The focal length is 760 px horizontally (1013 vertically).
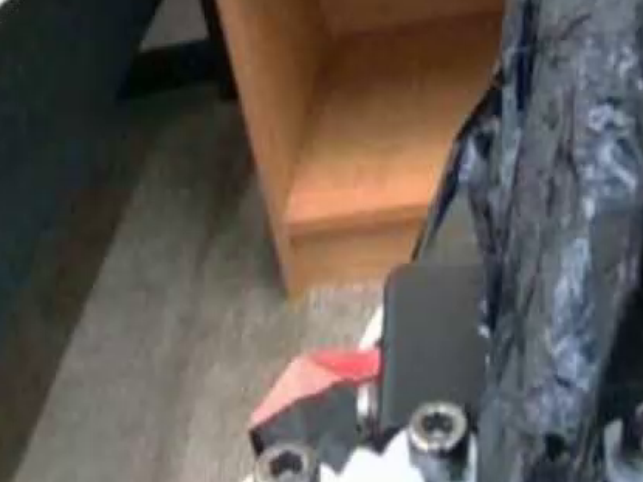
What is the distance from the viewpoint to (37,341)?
0.809 meters

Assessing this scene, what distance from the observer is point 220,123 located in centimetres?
101.6

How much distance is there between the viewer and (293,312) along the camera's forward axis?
74.4 centimetres

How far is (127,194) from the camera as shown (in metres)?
0.954

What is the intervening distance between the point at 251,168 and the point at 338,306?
0.799 feet

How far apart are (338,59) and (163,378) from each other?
359mm

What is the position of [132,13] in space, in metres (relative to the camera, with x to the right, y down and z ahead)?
(-0.167, -0.154, 0.712)

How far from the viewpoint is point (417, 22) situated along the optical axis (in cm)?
93.0

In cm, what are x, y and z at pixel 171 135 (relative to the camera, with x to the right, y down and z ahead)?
(-19.1, -10.3, 102.1)

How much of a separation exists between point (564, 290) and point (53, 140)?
0.537m

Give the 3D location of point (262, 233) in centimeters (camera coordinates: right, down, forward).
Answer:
(-6.1, -0.6, 83.8)

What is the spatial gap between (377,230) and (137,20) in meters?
0.261

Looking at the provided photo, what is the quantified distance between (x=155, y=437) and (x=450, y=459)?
0.618m

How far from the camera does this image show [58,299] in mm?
845

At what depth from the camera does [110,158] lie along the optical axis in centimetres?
101.7

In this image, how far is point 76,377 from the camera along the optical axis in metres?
0.760

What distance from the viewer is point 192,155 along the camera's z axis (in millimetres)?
980
